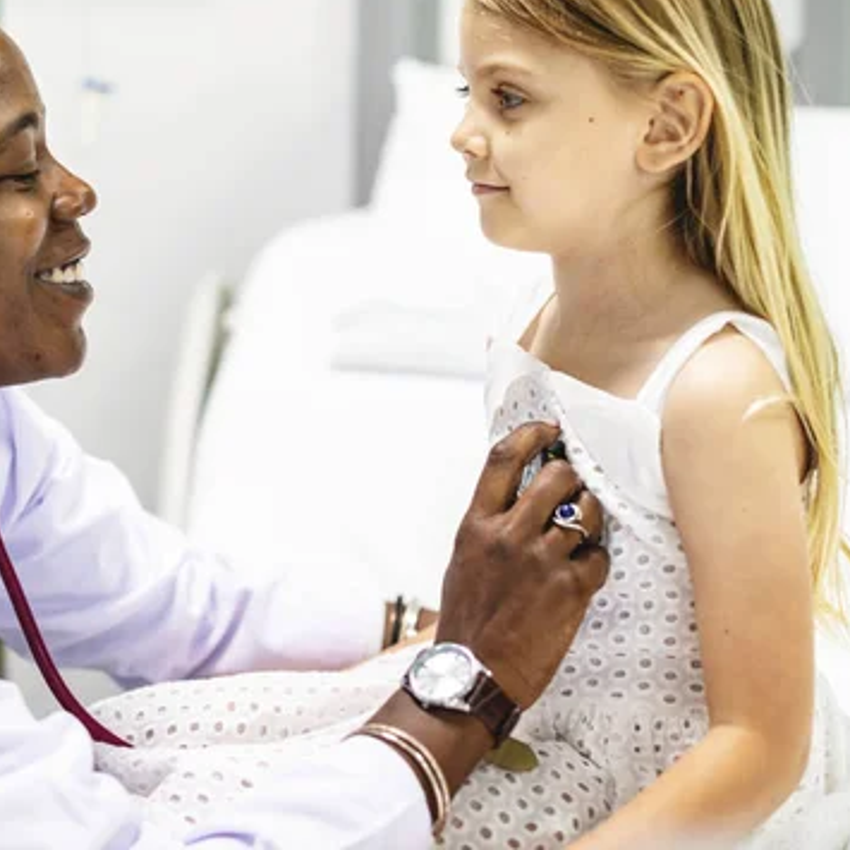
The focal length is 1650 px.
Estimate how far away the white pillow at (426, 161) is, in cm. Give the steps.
Edge pixels: (425, 63), (425, 230)
Physical span ~ 26.2 cm
Span in the image = 230 - 63 = 167 px
Distance from the camera = focal length * physical span / span in the image = 1650 * 26.2 / 167 = 258.9 cm
